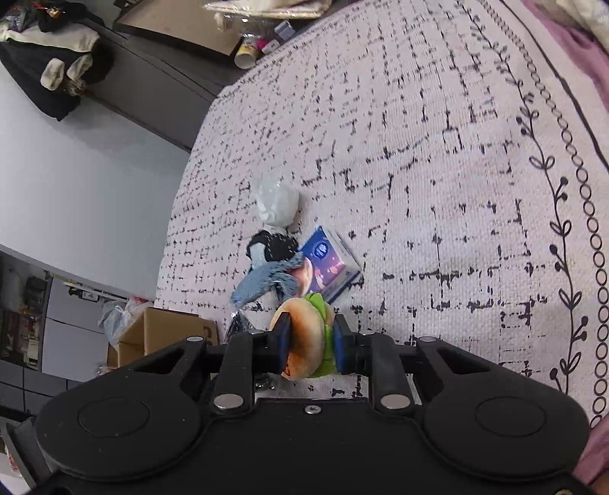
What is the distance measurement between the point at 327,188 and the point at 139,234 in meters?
1.325

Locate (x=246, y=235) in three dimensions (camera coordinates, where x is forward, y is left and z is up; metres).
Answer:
(0.323, 0.077, 0.018)

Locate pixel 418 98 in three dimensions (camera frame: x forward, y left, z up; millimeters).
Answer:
(212, -92, 134)

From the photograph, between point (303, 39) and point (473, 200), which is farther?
point (303, 39)

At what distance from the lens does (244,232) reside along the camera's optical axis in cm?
32.7

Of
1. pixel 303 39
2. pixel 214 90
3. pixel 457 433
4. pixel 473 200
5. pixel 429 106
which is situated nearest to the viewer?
pixel 457 433

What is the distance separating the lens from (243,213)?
1.119 feet

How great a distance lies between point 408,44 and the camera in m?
0.242

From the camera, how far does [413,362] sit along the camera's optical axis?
0.085 m

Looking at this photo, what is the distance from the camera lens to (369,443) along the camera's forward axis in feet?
0.146

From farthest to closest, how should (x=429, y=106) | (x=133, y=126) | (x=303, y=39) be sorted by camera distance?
(x=133, y=126) → (x=303, y=39) → (x=429, y=106)

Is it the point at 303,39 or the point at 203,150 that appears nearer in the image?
the point at 303,39

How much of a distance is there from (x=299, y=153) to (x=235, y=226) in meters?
0.120

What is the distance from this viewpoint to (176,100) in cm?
114.1

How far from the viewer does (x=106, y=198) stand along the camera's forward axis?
43.71 inches

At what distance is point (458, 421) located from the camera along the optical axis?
0.045m

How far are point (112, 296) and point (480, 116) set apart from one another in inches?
66.36

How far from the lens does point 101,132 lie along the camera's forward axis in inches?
42.40

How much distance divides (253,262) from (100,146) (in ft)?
4.639

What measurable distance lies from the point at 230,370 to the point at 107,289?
1516 mm

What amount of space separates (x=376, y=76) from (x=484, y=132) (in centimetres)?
16.1

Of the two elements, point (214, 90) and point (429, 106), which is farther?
point (214, 90)

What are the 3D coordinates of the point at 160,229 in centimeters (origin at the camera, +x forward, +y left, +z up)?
(134.5, 80.0, 11.4)
